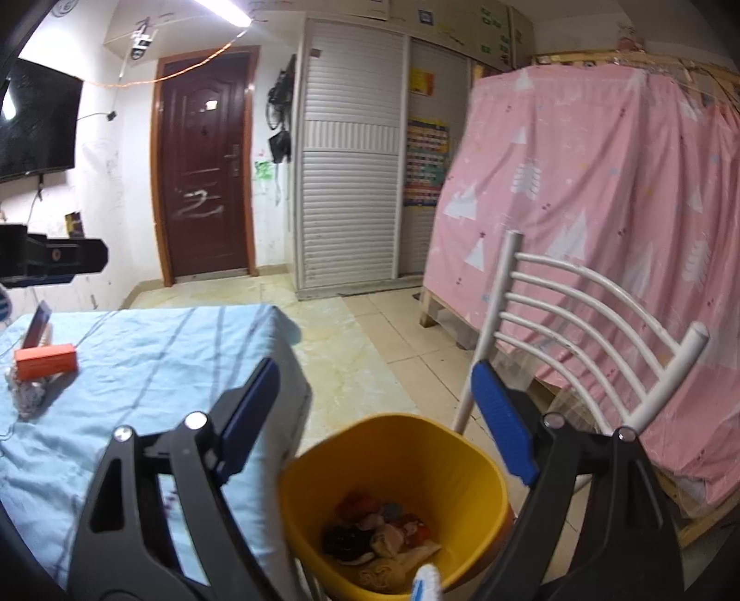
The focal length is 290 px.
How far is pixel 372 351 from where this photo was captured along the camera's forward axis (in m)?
1.520

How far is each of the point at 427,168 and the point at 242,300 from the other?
1.701 m

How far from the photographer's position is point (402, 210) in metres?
2.054

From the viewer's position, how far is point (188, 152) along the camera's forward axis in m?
1.773

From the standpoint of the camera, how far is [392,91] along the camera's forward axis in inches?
63.60

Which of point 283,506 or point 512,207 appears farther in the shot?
point 512,207

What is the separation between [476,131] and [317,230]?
46.16 inches

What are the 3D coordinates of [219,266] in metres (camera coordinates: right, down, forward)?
(-1.387, -0.220, 2.269)

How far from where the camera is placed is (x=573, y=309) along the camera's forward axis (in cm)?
86.3

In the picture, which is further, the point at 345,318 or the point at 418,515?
the point at 345,318

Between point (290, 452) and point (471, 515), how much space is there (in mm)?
249

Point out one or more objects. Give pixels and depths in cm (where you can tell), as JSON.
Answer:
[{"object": "white metal chair", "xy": [578, 324], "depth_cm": 32.4}, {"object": "pink curtain", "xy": [601, 208], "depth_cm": 74.5}, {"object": "orange box", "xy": [46, 363]}, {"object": "yellow bin", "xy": [472, 472], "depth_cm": 28.3}]

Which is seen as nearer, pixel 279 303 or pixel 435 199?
pixel 279 303

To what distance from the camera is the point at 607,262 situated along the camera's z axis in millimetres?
764

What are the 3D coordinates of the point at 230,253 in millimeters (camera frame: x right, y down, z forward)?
(-1267, -335, 2262)

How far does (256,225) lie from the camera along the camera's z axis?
7.329 ft

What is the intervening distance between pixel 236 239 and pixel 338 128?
129.2cm

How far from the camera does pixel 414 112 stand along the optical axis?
5.811ft
